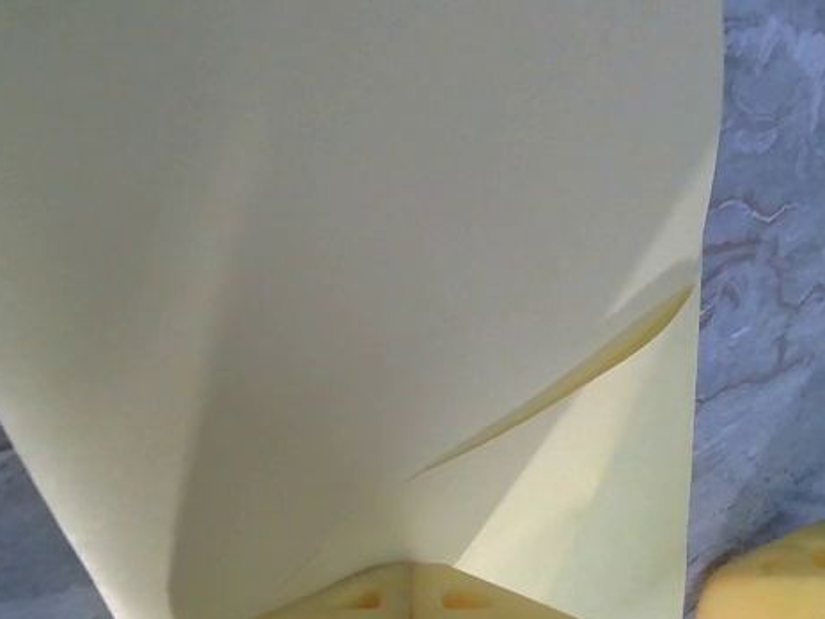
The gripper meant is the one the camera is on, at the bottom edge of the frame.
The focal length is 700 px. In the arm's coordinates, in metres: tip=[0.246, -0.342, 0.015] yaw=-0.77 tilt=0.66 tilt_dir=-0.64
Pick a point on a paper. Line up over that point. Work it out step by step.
Paper: pixel (263, 203)
Going straight down, the gripper lands at: (399, 598)
Error right in the image ~ -0.017 m
Error up in the image ~ 0.055 m
Image right, in the arm's axes = (cos(yaw), sin(yaw)) = (cos(-0.77), sin(-0.77)) = (0.718, -0.696)
Image up, in the arm's axes = (-sin(yaw), cos(yaw)) = (0.696, 0.718)
Move = error right * image right + error up * image up = -0.017 * (0.718, -0.696) + 0.055 * (0.696, 0.718) = (0.026, 0.051) m
Goal = tip + move = (0.246, -0.342) + (0.026, 0.051) = (0.272, -0.291) m
Length of the move = sqrt(0.026**2 + 0.051**2) = 0.057 m
Already lined up (within 0.02 m)? 0.057 >= 0.02, so no
